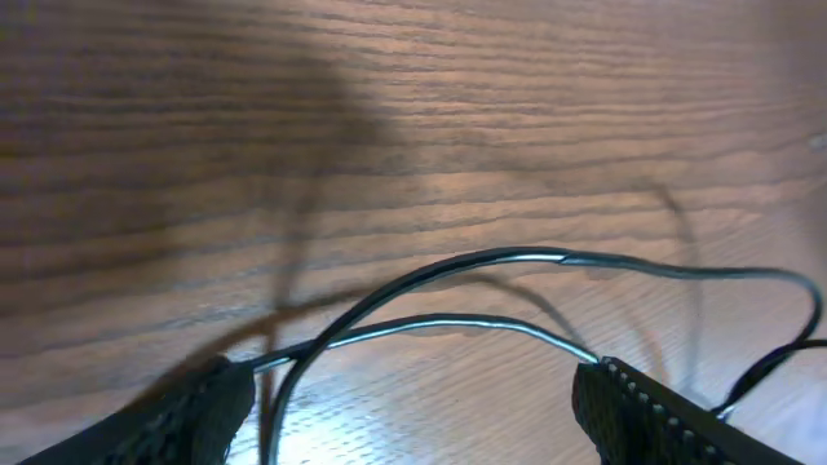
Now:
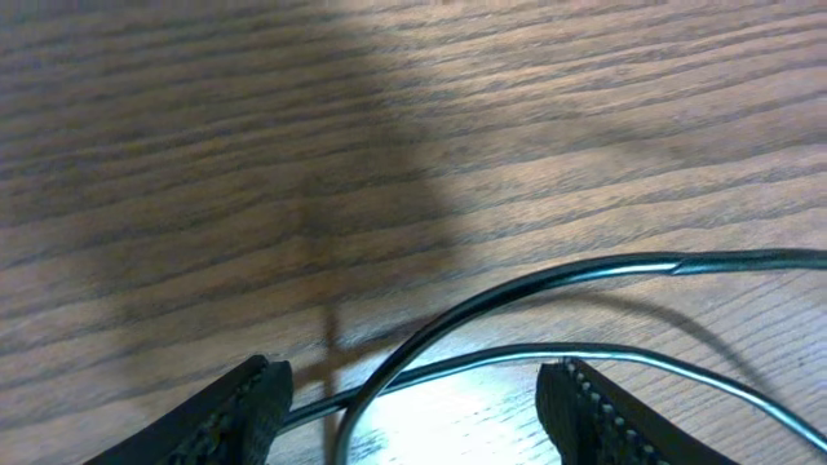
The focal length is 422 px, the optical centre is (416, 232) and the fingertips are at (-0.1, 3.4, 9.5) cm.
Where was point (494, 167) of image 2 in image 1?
[422, 174]
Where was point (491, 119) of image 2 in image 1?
[424, 136]
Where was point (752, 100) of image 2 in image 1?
[596, 155]
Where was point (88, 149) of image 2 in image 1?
[63, 97]
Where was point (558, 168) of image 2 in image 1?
[468, 182]
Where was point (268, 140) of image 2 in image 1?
[243, 121]
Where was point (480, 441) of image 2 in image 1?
[391, 399]
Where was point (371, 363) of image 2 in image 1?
[310, 324]
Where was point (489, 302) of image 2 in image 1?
[426, 275]
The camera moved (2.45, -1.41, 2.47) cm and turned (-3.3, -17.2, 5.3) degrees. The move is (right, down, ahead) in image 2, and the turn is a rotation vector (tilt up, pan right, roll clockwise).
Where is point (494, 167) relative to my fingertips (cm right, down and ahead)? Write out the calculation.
Same point in image 1: (422, 174)
Lens distortion: small
With the camera's turn undone = (422, 174) rotated by (3.3, 17.2, -5.3) degrees = (547, 139)
Parallax in x = 547 - 494 = 53 px
Pixels from centre = 547 - 416 = 131 px
Depth = (focal length × move right - pixels from centre × move ahead) / parallax = (422 × 2.45 - 131 × 2.47) / 53 = (1033.9 - 323.57) / 53 = 710.33 / 53 = 13.4 cm
Right of the camera = (x - centre x) × depth / focal length = (494 - 416) × 13.4 / 422 = 2.5 cm
Down from the camera = (y - centre y) × depth / focal length = (167 - 232) × 13.4 / 422 = -2.1 cm
From the fingertips = (right, down, depth) - fingertips = (2.5, -2.1, 13.4) - (-0.1, 3.4, 9.5) = (2.6, -5.5, 3.9) cm
Would closing now pinch that exact spot? no
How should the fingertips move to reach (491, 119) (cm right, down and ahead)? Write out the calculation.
Same point in image 1: (424, 136)
Lens distortion: small
With the camera's turn undone = (424, 136) rotated by (3.3, 17.2, -5.3) degrees = (545, 98)
Parallax in x = 545 - 491 = 54 px
Pixels from centre = 545 - 416 = 129 px
Depth = (focal length × move right - pixels from centre × move ahead) / parallax = (422 × 2.45 - 129 × 2.47) / 54 = (1033.9 - 318.63) / 54 = 715.27 / 54 = 13.2 cm
Right of the camera = (x - centre x) × depth / focal length = (491 - 416) × 13.2 / 422 = 2.3 cm
Down from the camera = (y - centre y) × depth / focal length = (119 - 232) × 13.2 / 422 = -3.5 cm
From the fingertips = (right, down, depth) - fingertips = (2.3, -3.5, 13.2) - (-0.1, 3.4, 9.5) = (2.4, -6.9, 3.7) cm
Would closing now pinch that exact spot? no
